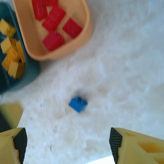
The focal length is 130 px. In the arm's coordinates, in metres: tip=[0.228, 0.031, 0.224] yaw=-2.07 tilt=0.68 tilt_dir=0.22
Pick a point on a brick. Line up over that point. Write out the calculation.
Brick: at (78, 104)
Spot straight below the gripper: (115, 103)
Error right in the image ≈ -0.073 m
Error up in the image ≈ -0.002 m
Image right, in the arm's axes = (cos(yaw), sin(yaw)) = (cos(-2.07), sin(-2.07)) = (-0.479, -0.878)
Image up, in the arm's axes = (-sin(yaw), cos(yaw)) = (0.878, -0.479)
Move = error right × image right + error up × image up = -0.073 × (-0.479, -0.878) + (-0.002) × (0.878, -0.479) = (0.033, 0.065) m
New position = tip + move = (0.228, 0.031) + (0.033, 0.065) = (0.261, 0.096) m
Distance to move = √(0.033² + 0.065²) = 0.073 m
Lined up to begin with (within 0.02 m)? 0.073 ≥ 0.02, so no
